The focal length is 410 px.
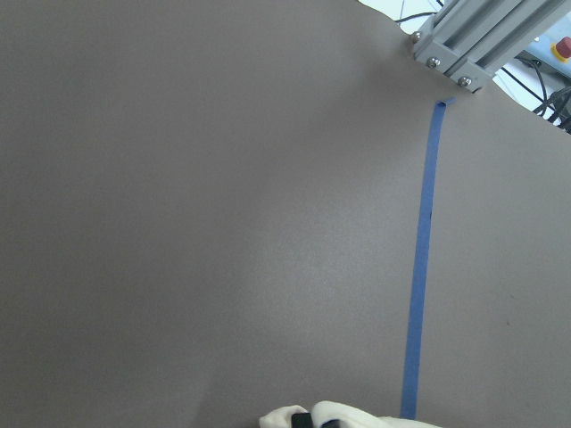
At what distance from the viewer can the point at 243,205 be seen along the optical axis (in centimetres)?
23.3

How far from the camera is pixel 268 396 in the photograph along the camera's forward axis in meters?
0.20

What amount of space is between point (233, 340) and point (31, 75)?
0.559ft

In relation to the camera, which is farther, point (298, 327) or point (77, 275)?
point (298, 327)

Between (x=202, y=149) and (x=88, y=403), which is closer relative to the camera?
(x=88, y=403)

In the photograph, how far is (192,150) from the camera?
233 mm

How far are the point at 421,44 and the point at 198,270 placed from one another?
0.841ft

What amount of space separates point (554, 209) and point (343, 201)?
20.8cm

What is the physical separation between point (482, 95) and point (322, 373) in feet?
0.93

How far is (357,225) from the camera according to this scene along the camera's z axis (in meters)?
0.26

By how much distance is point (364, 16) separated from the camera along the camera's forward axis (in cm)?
33.9

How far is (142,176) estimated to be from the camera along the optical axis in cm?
21.6

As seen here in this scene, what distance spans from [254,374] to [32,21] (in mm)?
221

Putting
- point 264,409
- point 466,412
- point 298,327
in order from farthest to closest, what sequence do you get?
point 466,412, point 298,327, point 264,409

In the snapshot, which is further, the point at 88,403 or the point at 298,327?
the point at 298,327

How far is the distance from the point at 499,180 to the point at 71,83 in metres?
0.31

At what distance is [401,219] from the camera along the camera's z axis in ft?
0.91

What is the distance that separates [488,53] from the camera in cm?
32.2

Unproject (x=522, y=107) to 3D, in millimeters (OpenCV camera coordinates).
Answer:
(219, -101, 384)

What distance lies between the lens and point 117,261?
0.20m

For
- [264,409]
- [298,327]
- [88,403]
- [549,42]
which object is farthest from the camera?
[549,42]

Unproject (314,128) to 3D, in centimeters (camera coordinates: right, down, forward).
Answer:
(1.9, -5.8, 27.5)

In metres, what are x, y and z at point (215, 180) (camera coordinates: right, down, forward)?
(-0.039, -0.020, 0.232)
